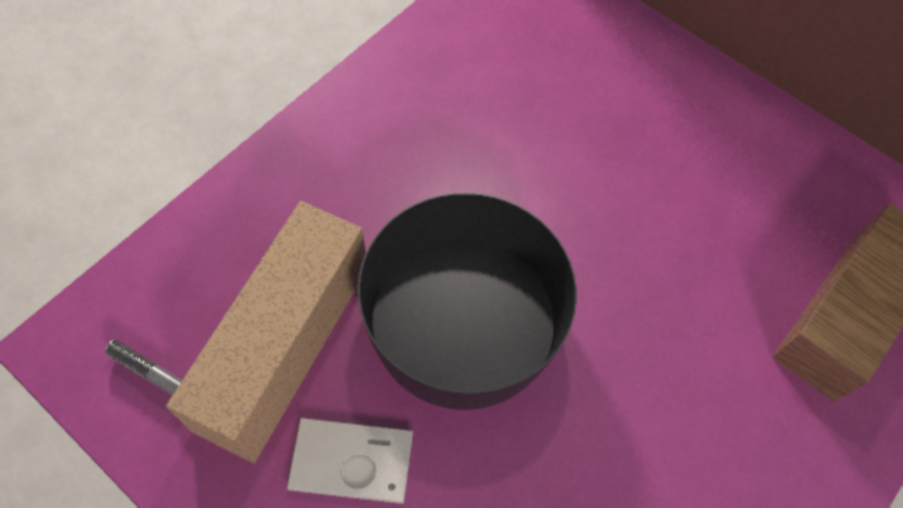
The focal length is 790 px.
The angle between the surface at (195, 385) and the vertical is 90°.
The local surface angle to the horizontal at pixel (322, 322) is 90°.
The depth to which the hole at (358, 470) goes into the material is 0.004 m.
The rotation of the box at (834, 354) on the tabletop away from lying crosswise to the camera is 50°.
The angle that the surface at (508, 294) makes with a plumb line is 90°.
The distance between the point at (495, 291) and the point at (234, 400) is 0.257 m.
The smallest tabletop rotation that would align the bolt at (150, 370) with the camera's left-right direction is 30°.
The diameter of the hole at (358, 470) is 0.029 m.
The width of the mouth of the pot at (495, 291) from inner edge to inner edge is 0.179 m.
